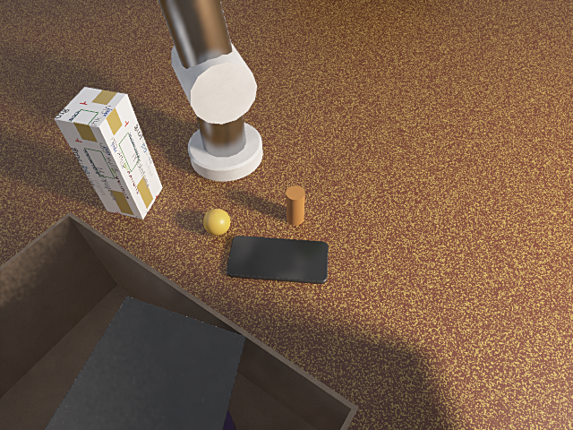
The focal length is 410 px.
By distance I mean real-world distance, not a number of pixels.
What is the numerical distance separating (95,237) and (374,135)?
0.547 meters

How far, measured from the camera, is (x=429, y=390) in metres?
0.514

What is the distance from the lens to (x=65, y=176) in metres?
0.747

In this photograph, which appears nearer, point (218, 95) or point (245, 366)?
point (245, 366)

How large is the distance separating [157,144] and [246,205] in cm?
24.0

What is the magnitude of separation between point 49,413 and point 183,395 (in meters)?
0.295

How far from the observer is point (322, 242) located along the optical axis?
64.3 cm

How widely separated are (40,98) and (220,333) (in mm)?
787

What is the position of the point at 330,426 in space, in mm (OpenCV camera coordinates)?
(47, 224, 434)

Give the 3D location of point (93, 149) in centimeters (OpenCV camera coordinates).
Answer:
(-26.8, -9.1, 56.8)

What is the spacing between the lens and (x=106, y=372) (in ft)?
1.025

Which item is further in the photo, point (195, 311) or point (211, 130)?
point (211, 130)

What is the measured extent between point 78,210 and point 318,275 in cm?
42.3

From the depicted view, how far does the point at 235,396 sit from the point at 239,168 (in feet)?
1.212

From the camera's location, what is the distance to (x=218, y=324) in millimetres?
413

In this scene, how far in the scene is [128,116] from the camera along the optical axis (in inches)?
23.04

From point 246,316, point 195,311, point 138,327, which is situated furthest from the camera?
point 246,316

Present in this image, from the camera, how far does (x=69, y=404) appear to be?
0.286 metres

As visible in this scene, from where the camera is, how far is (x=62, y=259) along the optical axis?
19.51 inches

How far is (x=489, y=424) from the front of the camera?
1.607ft

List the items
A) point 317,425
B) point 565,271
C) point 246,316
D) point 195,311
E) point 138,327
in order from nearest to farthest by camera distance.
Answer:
point 138,327 → point 195,311 → point 317,425 → point 246,316 → point 565,271

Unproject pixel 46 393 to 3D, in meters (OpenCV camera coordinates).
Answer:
(-0.302, 0.224, 0.514)

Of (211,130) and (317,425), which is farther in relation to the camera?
(211,130)
